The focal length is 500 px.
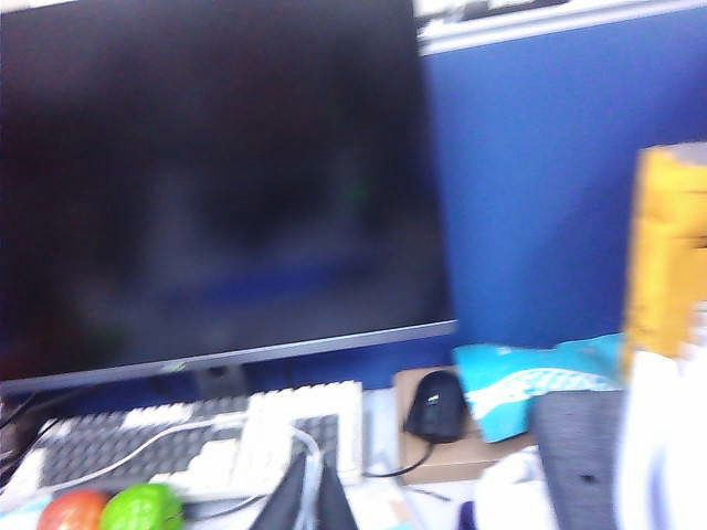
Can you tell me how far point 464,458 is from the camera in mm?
558

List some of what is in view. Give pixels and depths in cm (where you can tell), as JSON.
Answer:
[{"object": "cable", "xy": [312, 448]}, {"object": "keyboard", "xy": [166, 448], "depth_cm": 62.0}]

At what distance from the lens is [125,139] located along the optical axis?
17.54 inches

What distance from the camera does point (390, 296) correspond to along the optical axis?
519 millimetres

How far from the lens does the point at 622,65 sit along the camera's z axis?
54.3 cm

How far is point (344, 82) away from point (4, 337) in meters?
0.44

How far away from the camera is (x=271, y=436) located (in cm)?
61.0

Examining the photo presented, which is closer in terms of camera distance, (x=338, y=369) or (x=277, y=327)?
(x=277, y=327)

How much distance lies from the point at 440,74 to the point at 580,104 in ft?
0.53

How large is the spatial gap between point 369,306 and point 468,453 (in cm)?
20.6

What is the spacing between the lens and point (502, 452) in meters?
0.56

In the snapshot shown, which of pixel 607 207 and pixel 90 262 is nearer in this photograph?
pixel 90 262

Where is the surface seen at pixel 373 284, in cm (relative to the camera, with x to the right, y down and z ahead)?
(1.4, 2.1, 51.2)

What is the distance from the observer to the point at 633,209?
60.9cm

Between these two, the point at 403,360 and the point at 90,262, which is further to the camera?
the point at 403,360

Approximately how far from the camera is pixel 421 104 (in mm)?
438

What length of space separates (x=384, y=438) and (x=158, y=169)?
41.7 centimetres

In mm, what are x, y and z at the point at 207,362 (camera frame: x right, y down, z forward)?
(-167, 109, 550)
